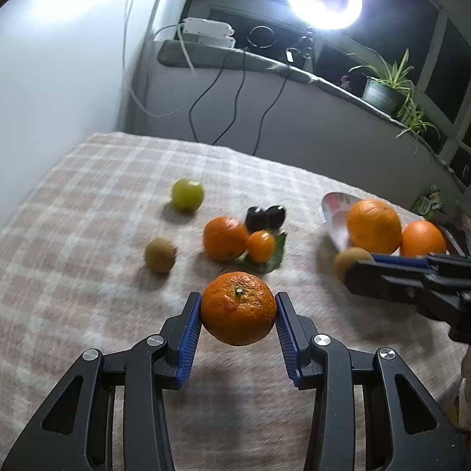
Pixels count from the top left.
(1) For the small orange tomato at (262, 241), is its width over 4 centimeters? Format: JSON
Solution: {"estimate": false}
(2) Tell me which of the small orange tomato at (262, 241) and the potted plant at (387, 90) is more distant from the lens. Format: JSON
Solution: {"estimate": "potted plant"}
